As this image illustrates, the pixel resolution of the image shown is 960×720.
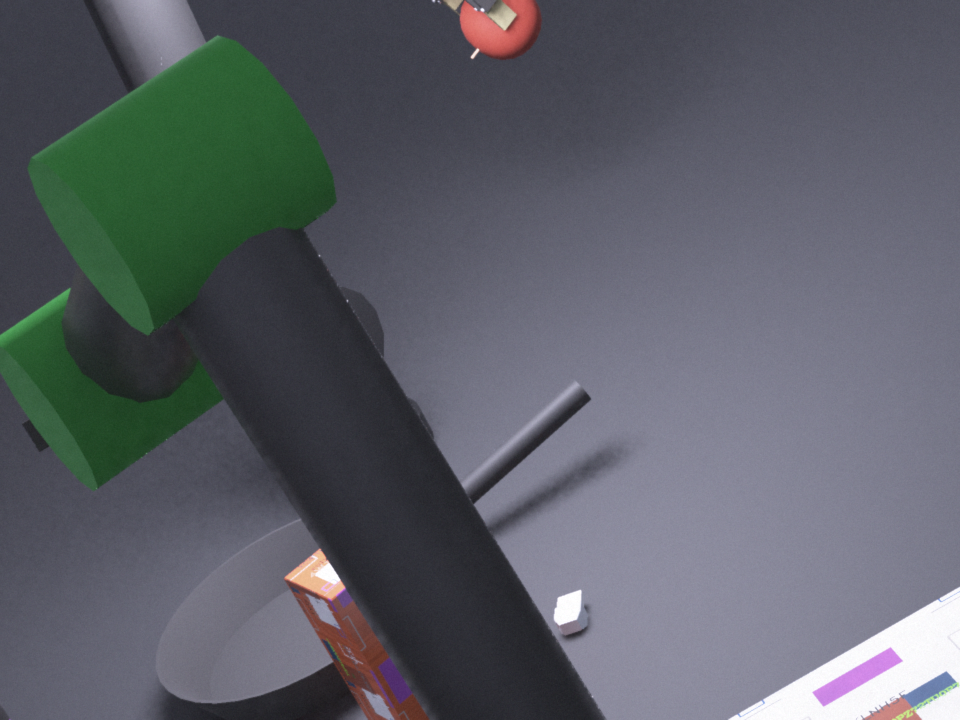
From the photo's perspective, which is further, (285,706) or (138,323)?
(285,706)

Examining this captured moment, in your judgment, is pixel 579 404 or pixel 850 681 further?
pixel 579 404

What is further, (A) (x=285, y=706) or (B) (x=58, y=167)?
(A) (x=285, y=706)

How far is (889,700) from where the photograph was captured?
166.0 cm

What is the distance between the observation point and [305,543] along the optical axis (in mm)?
2122

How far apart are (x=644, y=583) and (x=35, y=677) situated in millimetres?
593

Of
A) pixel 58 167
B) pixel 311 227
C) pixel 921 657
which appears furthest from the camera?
pixel 311 227

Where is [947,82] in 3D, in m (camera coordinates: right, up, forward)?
(0.434, 0.258, 2.381)

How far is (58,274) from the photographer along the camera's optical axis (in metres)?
2.996

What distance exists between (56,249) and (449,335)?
0.832 m

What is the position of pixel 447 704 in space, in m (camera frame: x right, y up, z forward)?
(-0.016, -0.167, 1.242)

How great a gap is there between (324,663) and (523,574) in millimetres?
171

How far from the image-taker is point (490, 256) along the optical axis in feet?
8.222

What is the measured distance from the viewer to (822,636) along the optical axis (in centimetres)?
175.0

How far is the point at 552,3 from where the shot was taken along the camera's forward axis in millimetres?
3025

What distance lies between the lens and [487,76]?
2.919m

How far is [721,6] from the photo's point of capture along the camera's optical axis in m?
2.784

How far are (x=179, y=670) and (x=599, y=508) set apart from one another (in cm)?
35.8

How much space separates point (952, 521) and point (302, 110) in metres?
1.472

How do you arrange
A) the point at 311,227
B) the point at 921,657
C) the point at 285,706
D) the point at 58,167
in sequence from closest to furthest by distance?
the point at 58,167
the point at 921,657
the point at 285,706
the point at 311,227

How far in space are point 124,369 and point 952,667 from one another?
63.5cm

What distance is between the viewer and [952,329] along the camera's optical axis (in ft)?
6.595

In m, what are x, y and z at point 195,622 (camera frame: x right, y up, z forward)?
(-0.232, -0.214, 2.087)
